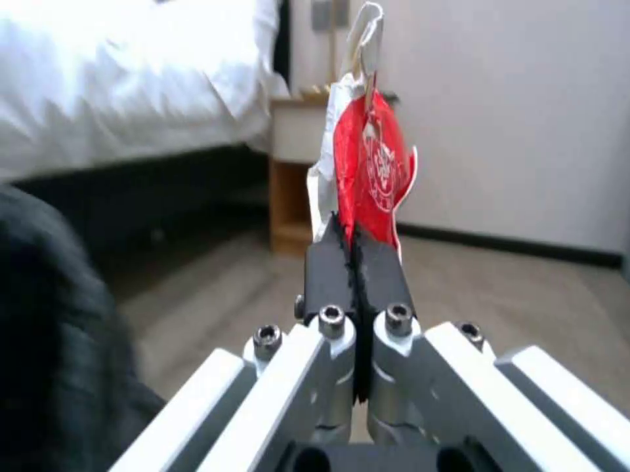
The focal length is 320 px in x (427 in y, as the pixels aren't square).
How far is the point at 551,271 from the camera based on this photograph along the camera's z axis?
112.1 cm

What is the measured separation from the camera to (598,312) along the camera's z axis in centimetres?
90.9

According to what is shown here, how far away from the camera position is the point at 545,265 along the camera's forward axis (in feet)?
3.81

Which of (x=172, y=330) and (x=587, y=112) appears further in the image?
(x=587, y=112)

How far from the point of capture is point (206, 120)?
2.910 feet

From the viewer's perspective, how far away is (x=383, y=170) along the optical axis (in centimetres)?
14.6

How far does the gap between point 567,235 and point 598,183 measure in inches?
6.34

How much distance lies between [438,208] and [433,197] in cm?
3.8

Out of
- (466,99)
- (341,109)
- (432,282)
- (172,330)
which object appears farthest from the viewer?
(466,99)

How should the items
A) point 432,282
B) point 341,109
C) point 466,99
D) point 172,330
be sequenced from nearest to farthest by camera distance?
point 341,109, point 172,330, point 432,282, point 466,99

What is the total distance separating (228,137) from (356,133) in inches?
35.94

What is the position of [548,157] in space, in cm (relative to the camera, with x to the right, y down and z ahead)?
(84.7, -21.8, 115.7)

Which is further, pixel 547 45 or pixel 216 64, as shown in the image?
pixel 547 45

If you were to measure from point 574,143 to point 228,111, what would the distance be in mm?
1186

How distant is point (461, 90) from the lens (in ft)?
4.05

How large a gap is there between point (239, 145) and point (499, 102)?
969mm

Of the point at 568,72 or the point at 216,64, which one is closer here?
the point at 216,64

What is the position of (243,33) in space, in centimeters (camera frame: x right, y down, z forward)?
(-28.4, -59.5, 123.6)

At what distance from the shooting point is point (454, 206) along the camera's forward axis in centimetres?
130.9

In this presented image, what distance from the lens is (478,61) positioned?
119.4 centimetres

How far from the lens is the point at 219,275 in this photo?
1.06m

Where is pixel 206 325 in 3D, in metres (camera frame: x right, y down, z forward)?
(-0.285, 0.173, 0.826)

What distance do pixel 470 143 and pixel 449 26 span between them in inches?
13.56
